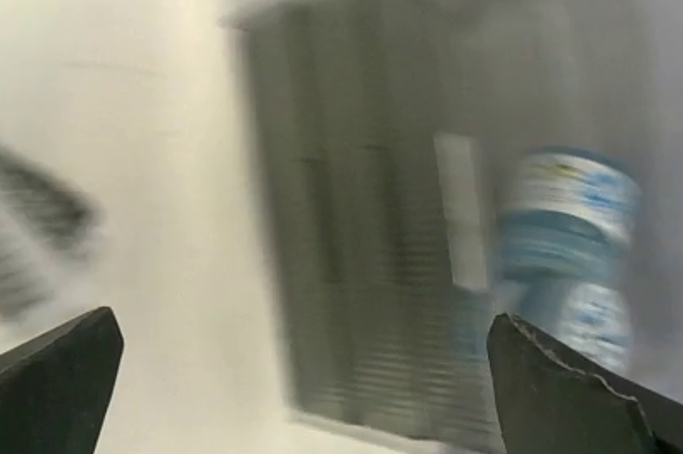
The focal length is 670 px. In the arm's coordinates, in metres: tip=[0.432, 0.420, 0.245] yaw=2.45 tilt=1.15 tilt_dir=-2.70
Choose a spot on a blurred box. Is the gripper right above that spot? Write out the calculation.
Blurred box: pixel (380, 261)
Spot straight below the gripper: (2, 318)
Gap right in the image: about 0.165 m
Gap up in the image: about 0.031 m
Image right, in the arm's axes = (cos(yaw), sin(yaw)) = (cos(2.45), sin(2.45)) = (-0.770, 0.638)
Image up, in the arm's axes = (-sin(yaw), cos(yaw)) = (-0.638, -0.770)
Move = gap right * image right + gap up * image up = 0.165 * (-0.770, 0.638) + 0.031 * (-0.638, -0.770) = (-0.147, 0.081) m
Target = tip + move = (0.432, 0.420) + (-0.147, 0.081) = (0.285, 0.501) m
Length of the move = sqrt((-0.147)^2 + 0.081^2) = 0.168 m
Lined up (within 0.02 m)? 0.168 >= 0.02, so no
